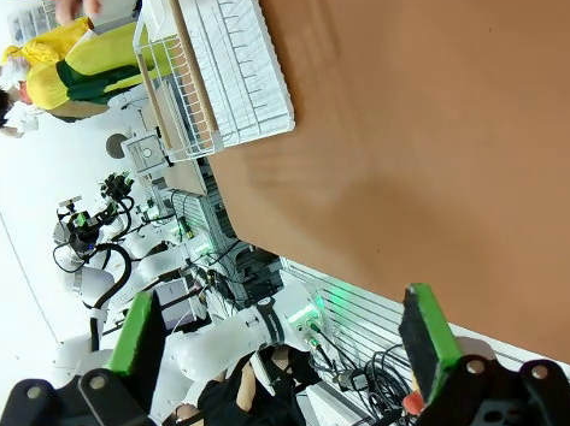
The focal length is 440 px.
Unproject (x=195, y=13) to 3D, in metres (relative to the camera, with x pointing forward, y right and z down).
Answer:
(0.649, -0.146, -0.323)

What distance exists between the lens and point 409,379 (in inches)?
34.27

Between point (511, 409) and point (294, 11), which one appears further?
point (294, 11)

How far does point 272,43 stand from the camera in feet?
2.15

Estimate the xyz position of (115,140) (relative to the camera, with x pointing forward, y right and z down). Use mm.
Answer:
(4168, -1729, -730)

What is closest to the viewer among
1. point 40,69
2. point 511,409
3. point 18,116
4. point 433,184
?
point 511,409

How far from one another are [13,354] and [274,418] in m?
3.59

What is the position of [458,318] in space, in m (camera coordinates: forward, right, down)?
(0.501, 0.214, 0.132)

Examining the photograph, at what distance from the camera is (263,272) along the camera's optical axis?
92.67 inches

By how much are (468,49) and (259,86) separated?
1.249ft

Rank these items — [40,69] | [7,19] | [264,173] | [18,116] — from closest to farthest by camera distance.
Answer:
[264,173], [40,69], [18,116], [7,19]

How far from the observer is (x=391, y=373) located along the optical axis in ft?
3.05

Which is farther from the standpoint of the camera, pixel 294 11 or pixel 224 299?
pixel 224 299

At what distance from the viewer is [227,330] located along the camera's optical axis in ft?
3.47

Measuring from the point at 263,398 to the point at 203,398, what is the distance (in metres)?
0.44

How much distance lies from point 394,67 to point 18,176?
16.253ft

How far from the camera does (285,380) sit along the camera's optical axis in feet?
8.34

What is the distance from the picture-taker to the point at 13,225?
4326 mm

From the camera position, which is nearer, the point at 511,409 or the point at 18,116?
the point at 511,409

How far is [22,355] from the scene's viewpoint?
14.796 ft

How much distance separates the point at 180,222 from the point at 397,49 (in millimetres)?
2495

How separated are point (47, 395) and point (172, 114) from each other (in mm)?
2109

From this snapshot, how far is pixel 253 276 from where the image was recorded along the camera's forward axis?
2.31 m
